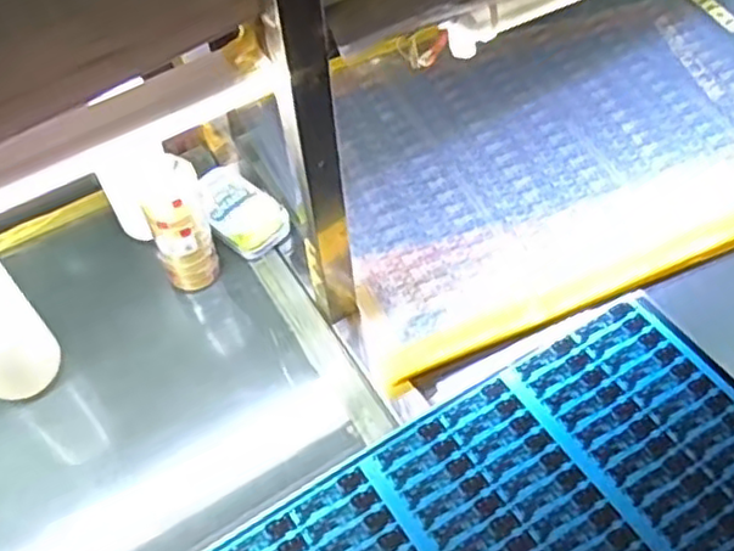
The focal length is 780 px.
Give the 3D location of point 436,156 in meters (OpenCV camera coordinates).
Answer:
(0.074, -0.127, 0.837)

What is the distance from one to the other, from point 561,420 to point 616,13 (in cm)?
55.7

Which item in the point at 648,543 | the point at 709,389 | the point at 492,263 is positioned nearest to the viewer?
the point at 648,543

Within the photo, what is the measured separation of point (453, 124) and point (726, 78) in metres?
0.32

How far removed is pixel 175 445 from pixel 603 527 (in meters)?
0.36

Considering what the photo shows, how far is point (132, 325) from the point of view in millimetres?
760

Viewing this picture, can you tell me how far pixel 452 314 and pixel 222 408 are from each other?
224mm

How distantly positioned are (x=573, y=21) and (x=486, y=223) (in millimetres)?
344

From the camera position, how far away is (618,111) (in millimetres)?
866

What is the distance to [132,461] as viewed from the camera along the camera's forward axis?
0.67 m

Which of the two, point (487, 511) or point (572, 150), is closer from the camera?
point (487, 511)

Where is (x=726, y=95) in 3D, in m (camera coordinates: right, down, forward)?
(0.402, -0.202, 0.881)

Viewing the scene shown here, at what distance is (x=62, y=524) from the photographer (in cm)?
62.6

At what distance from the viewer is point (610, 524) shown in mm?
601

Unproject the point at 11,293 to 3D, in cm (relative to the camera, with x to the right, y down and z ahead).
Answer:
(-29.2, 1.5, 63.9)

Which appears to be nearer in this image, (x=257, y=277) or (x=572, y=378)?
(x=572, y=378)

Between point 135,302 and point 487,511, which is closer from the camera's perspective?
point 487,511

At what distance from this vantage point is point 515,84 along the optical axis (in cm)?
90.2

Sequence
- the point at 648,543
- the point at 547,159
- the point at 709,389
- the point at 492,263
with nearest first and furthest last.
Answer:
the point at 648,543
the point at 709,389
the point at 492,263
the point at 547,159

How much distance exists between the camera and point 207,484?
0.64m

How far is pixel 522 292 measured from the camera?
2.388 feet

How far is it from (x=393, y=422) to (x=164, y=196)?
273 mm

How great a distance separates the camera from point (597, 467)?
0.63 meters
